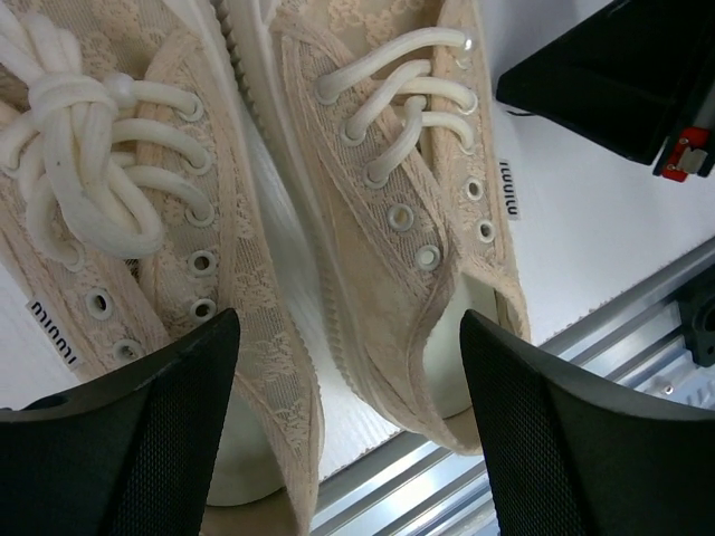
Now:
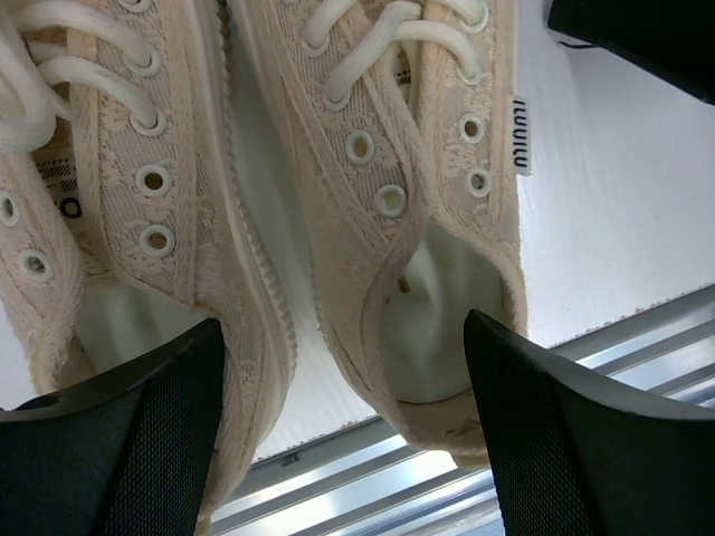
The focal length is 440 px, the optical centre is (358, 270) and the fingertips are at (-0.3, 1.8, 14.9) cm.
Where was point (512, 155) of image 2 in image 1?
[505, 206]
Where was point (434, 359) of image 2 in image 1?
[450, 377]
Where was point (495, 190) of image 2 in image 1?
[498, 235]
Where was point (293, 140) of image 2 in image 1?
[332, 213]
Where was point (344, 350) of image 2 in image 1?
[389, 384]
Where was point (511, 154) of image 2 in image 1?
[504, 205]
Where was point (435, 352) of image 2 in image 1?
[450, 372]
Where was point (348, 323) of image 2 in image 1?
[394, 361]
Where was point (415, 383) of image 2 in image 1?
[449, 401]
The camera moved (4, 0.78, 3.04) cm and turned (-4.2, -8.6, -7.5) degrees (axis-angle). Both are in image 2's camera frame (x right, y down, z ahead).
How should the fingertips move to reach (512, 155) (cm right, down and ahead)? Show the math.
In image 1: (505, 206)
Lens distortion: small
Without the rotation = (505, 206) rotated by (4.2, 8.6, 7.5) degrees = (595, 193)
Parallax in x = 595 - 512 = 83 px
Pixels from centre = 595 - 358 = 237 px
Depth = (focal length * move right - pixels from centre * move ahead) / parallax = (440 * 4 - 237 * 3.04) / 83 = (1760 - 720.48) / 83 = 1039.52 / 83 = 12.5 cm
Right of the camera = (x - centre x) * depth / focal length = (512 - 358) * 12.5 / 440 = 4.4 cm
Down from the camera = (y - centre y) * depth / focal length = (155 - 270) * 12.5 / 440 = -3.3 cm
From the fingertips = (right, down, depth) - fingertips = (4.4, -3.3, 12.5) - (-0.3, 1.8, 14.9) = (4.7, -5.1, -2.4) cm
Between the fingers? no
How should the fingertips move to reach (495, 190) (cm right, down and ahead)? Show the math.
In image 1: (498, 235)
Lens distortion: small
Without the rotation = (498, 235) rotated by (4.2, 8.6, 7.5) degrees = (582, 224)
Parallax in x = 582 - 495 = 87 px
Pixels from centre = 582 - 358 = 224 px
Depth = (focal length * move right - pixels from centre * move ahead) / parallax = (440 * 4 - 224 * 3.04) / 87 = (1760 - 680.96) / 87 = 1079.04 / 87 = 12.4 cm
Right of the camera = (x - centre x) * depth / focal length = (495 - 358) * 12.4 / 440 = 3.9 cm
Down from the camera = (y - centre y) * depth / focal length = (190 - 270) * 12.4 / 440 = -2.3 cm
From the fingertips = (right, down, depth) - fingertips = (3.9, -2.3, 12.4) - (-0.3, 1.8, 14.9) = (4.2, -4.1, -2.5) cm
Between the fingers? no
